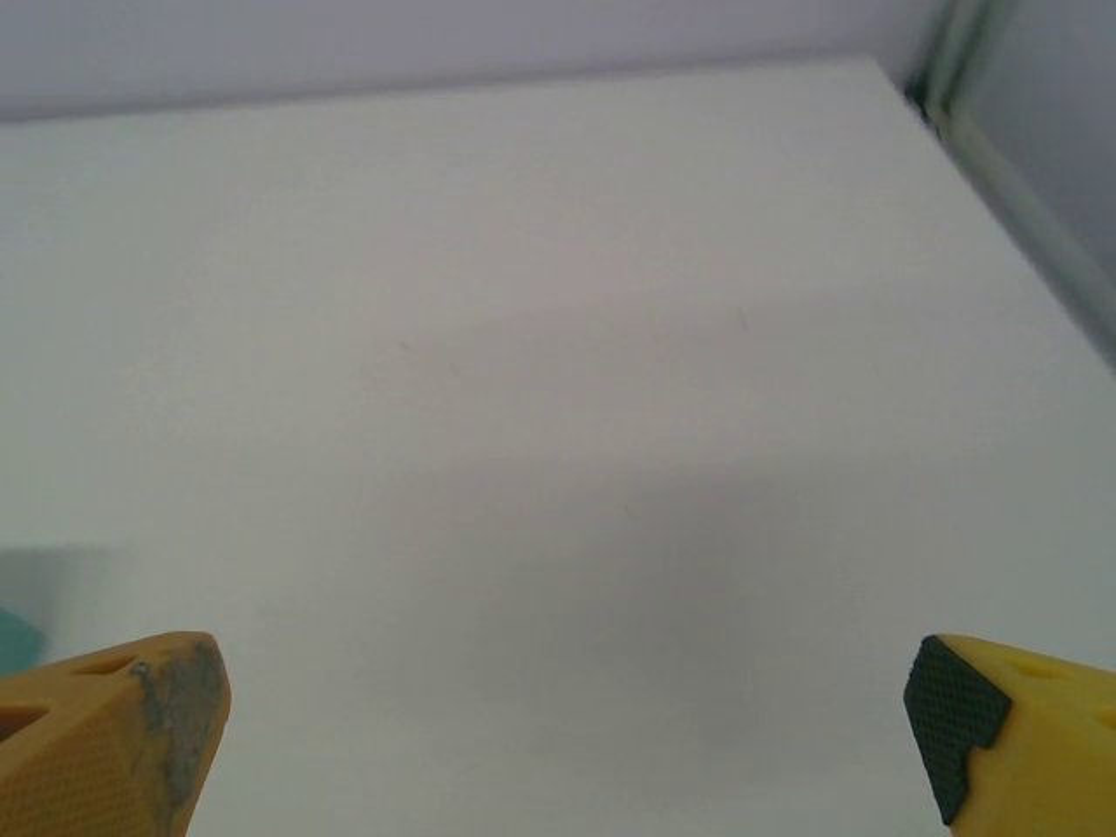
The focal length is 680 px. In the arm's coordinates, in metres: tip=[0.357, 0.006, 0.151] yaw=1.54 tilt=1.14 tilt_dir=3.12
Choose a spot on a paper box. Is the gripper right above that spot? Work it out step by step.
Paper box: pixel (11, 633)
Where the gripper would land: (584, 827)
Error right in the image ≈ -0.199 m
Error up in the image ≈ 0.059 m
Image right, in the arm's axes = (cos(yaw), sin(yaw)) = (cos(1.54), sin(1.54)) = (0.031, 1.000)
Image up, in the arm's axes = (-sin(yaw), cos(yaw)) = (-1.000, 0.031)
Move = error right × image right + error up × image up = -0.199 × (0.031, 1.000) + 0.059 × (-1.000, 0.031) = (-0.065, -0.197) m
Target = tip + move = (0.357, 0.006) + (-0.065, -0.197) = (0.292, -0.191) m
Length of the move = √((-0.065)² + (-0.197)²) = 0.207 m
Lined up (within 0.02 m)? 0.207 ≥ 0.02, so no
